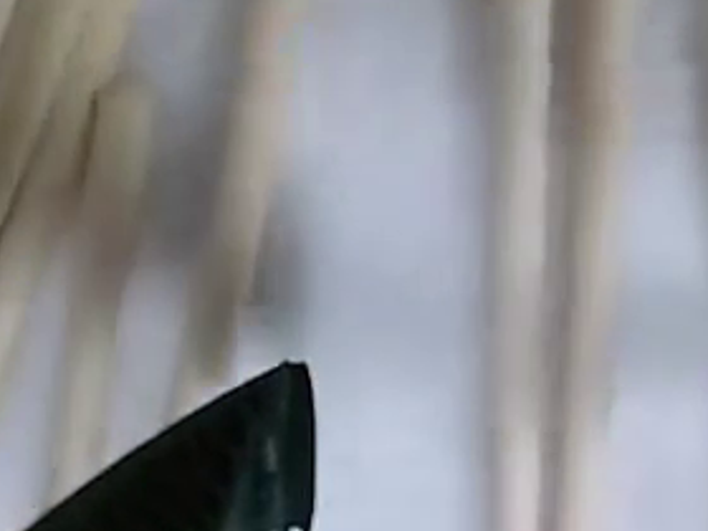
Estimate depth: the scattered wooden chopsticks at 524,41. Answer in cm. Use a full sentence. The scattered wooden chopsticks at 524,41 sits 11.7 cm from the camera.
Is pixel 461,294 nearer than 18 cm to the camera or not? Yes.
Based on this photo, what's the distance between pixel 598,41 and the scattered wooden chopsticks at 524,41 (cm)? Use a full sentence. The real-world distance between pixel 598,41 and the scattered wooden chopsticks at 524,41 is approximately 0.8 cm.
